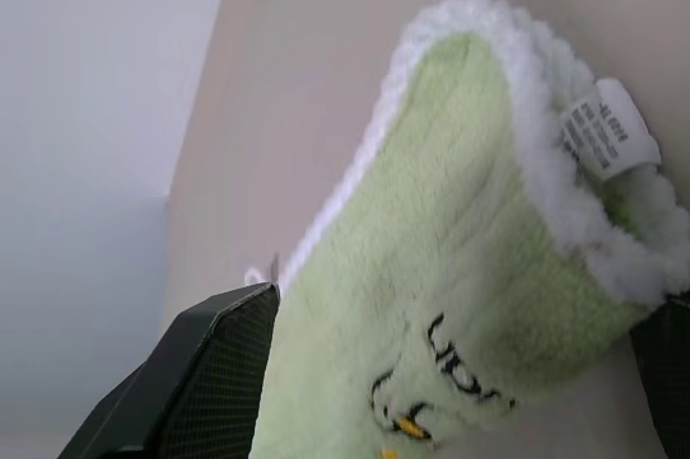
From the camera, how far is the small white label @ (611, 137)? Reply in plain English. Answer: Roughly 8.4 centimetres.
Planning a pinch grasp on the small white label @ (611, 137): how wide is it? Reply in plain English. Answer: The small white label @ (611, 137): about 1.4 centimetres.
